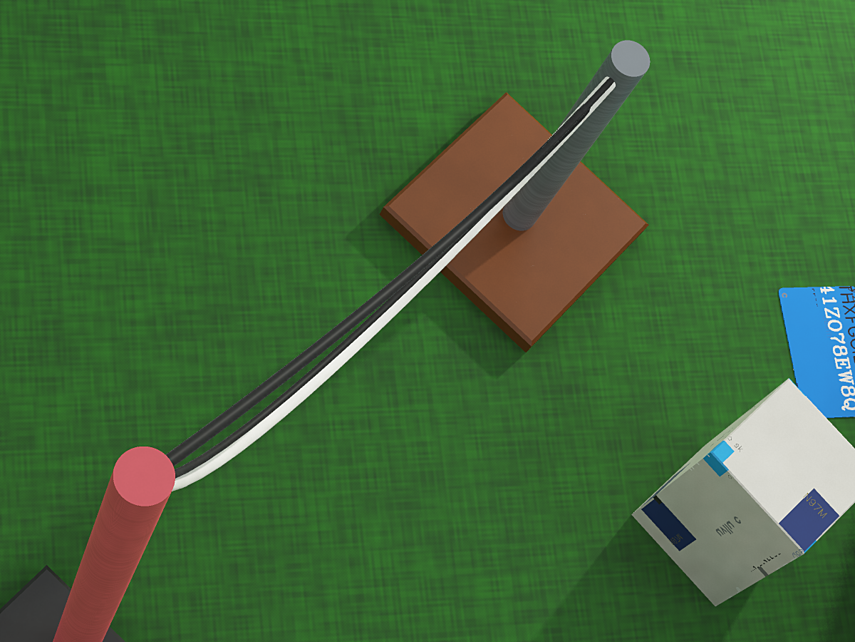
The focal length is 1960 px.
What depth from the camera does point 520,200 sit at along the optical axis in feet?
3.771

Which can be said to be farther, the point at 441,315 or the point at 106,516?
the point at 441,315

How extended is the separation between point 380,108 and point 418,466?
0.229m

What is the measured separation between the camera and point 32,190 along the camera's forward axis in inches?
44.32

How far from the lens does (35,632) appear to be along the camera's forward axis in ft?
3.351

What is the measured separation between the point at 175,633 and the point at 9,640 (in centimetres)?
9.0

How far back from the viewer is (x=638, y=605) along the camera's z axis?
3.695ft

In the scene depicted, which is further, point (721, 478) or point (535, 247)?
point (535, 247)

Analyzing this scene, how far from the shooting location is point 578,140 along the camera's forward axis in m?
1.068

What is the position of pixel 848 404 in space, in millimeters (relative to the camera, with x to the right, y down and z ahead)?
(260, 51, 1208)

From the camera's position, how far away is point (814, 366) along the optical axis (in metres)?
1.211

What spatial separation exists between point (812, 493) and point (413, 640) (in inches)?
9.19

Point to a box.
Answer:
(754, 495)

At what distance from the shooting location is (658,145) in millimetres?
1242

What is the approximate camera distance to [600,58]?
1255 millimetres

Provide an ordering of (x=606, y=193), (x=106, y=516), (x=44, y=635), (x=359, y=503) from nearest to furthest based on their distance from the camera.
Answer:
1. (x=106, y=516)
2. (x=44, y=635)
3. (x=359, y=503)
4. (x=606, y=193)

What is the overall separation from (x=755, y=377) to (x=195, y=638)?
38.1 centimetres

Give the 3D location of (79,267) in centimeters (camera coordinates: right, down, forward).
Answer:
(-19.8, -3.1, 111.6)
